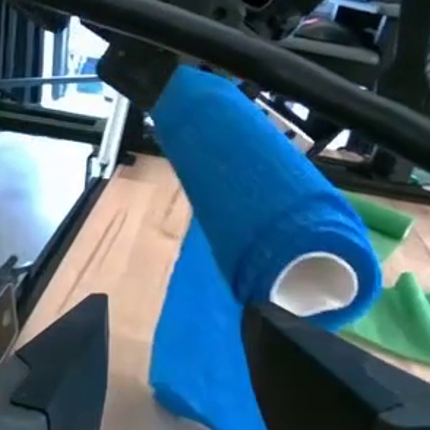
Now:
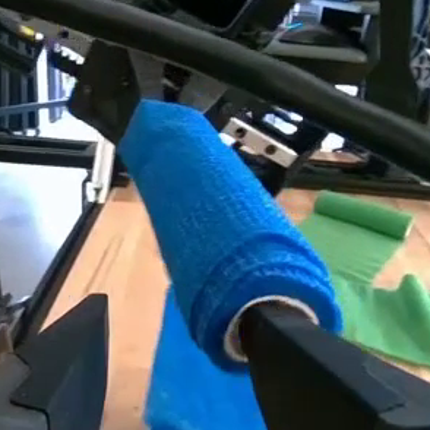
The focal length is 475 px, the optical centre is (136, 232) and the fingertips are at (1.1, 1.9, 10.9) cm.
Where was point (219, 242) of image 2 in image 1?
[274, 199]
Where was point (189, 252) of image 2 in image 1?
[238, 208]
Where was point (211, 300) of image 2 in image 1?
[263, 252]
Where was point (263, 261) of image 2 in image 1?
[318, 217]
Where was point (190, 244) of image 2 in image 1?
[239, 201]
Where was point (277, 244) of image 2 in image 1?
[324, 203]
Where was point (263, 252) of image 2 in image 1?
[318, 209]
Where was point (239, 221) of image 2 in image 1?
[293, 180]
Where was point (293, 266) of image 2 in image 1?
[345, 226]
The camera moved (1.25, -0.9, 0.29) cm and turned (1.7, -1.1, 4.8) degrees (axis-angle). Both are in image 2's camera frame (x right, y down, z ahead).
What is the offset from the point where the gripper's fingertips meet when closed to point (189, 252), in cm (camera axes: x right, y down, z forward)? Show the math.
Match in image 1: (238, 208)
Lens distortion: small
Without the rotation = (238, 208) rotated by (-1.7, 1.1, -4.8) degrees = (246, 213)
Disparity in x = 246 - 189 = 57 px
Pixels from centre = 246 - 136 = 110 px
Depth = (focal length * move right - pixels from centre * move ahead) / disparity = (475 * 1.25 - 110 * 0.29) / 57 = (593.75 - 31.9) / 57 = 561.85 / 57 = 9.9 cm
Right of the camera = (x - centre x) * depth / focal length = (189 - 136) * 9.9 / 475 = 1.1 cm
Down from the camera = (y - centre y) * depth / focal length = (252 - 232) * 9.9 / 475 = 0.4 cm
From the fingertips = (right, down, depth) - fingertips = (1.1, 0.4, 9.9) - (1.1, 1.9, 10.9) = (0.0, -1.5, -1.0) cm
Would closing now pinch that exact spot? maybe
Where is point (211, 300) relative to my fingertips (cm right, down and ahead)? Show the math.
Match in image 1: (263, 252)
Lens distortion: small
Without the rotation = (263, 252) rotated by (-1.7, 1.1, -4.8) degrees = (275, 255)
Disparity in x = 275 - 211 = 64 px
Pixels from centre = 275 - 136 = 139 px
Depth = (focal length * move right - pixels from centre * move ahead) / disparity = (475 * 1.25 - 139 * 0.29) / 64 = (593.75 - 40.31) / 64 = 553.44 / 64 = 8.6 cm
Right of the camera = (x - centre x) * depth / focal length = (211 - 136) * 8.6 / 475 = 1.4 cm
Down from the camera = (y - centre y) * depth / focal length = (300 - 232) * 8.6 / 475 = 1.2 cm
From the fingertips = (right, down, depth) - fingertips = (1.4, 1.2, 8.6) - (1.1, 1.9, 10.9) = (0.3, -0.7, -2.3) cm
Would closing now pinch that exact spot? maybe
